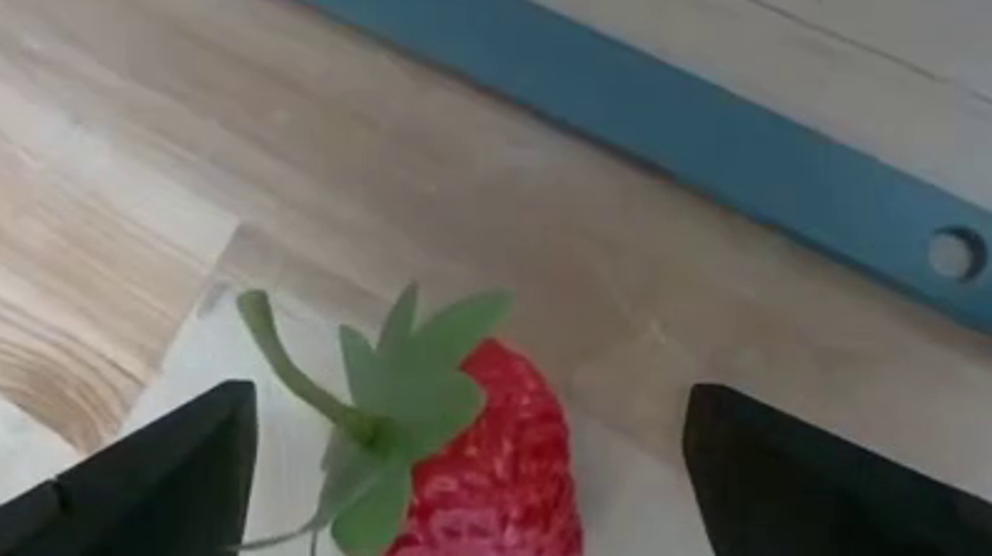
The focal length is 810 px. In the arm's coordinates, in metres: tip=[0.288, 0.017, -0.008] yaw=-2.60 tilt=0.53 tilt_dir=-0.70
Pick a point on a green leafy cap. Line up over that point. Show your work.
Green leafy cap: pixel (414, 407)
Spot straight below the gripper: (475, 413)
Error right in the image ≈ -0.008 m
Error up in the image ≈ 0.001 m
Image right, in the arm's axes = (cos(yaw), sin(yaw)) = (cos(-2.60), sin(-2.60)) = (-0.857, -0.516)
Image up, in the arm's axes = (-sin(yaw), cos(yaw)) = (0.516, -0.857)
Move = error right × image right + error up × image up = -0.008 × (-0.857, -0.516) + 0.001 × (0.516, -0.857) = (0.007, 0.003) m
Goal = tip + move = (0.288, 0.017) + (0.007, 0.003) = (0.295, 0.020) m
Distance to move = √(0.007² + 0.003²) = 0.008 m
Lined up before moving (within 0.02 m)? 0.008 < 0.02, so yes
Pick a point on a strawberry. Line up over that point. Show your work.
Strawberry: pixel (449, 512)
Spot straight below the gripper: (475, 413)
Error right in the image ≈ -0.003 m
Error up in the image ≈ -0.012 m
Image right, in the arm's axes = (cos(yaw), sin(yaw)) = (cos(-2.60), sin(-2.60)) = (-0.857, -0.516)
Image up, in the arm's axes = (-sin(yaw), cos(yaw)) = (0.516, -0.857)
Move = error right × image right + error up × image up = -0.003 × (-0.857, -0.516) + (-0.012) × (0.516, -0.857) = (-0.004, 0.012) m
Goal = tip + move = (0.288, 0.017) + (-0.004, 0.012) = (0.284, 0.029) m
Distance to move = √((-0.004)² + 0.012²) = 0.013 m
Lined up before moving (within 0.02 m)? 0.013 < 0.02, so yes
